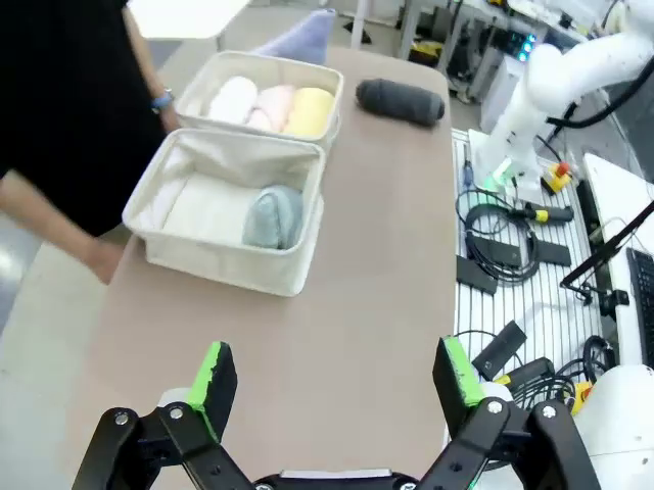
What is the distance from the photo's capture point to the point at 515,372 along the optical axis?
2.250 feet

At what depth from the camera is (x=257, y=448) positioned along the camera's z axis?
18.77 inches

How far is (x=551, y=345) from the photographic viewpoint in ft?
2.480

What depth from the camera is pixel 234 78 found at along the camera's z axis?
2.447 ft

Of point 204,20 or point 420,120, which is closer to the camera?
point 420,120

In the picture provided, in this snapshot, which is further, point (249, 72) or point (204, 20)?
point (204, 20)

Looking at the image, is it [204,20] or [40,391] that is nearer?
[204,20]

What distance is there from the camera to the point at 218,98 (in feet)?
2.319

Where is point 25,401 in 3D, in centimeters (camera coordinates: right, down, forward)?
(-131.2, 66.5, 113.0)

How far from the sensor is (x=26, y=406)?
3.678ft

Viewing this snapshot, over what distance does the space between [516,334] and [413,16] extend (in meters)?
1.959

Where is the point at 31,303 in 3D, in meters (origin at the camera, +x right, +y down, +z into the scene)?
(-1.397, 0.257, 1.352)

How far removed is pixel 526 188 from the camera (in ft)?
3.096

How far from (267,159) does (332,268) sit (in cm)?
21.8

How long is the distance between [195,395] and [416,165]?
29.19 inches

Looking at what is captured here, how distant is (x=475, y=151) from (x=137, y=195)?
902 millimetres

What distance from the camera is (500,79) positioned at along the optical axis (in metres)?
1.987

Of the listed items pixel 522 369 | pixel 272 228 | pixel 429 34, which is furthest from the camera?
pixel 429 34

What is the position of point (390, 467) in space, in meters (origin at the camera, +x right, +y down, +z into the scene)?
(0.098, 0.324, 0.481)

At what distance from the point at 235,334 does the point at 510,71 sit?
217.6 cm

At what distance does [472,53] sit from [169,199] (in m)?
2.449

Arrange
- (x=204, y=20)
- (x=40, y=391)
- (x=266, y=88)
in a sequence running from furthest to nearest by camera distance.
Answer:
(x=40, y=391) > (x=204, y=20) > (x=266, y=88)

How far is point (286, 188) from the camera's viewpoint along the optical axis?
62.5 centimetres
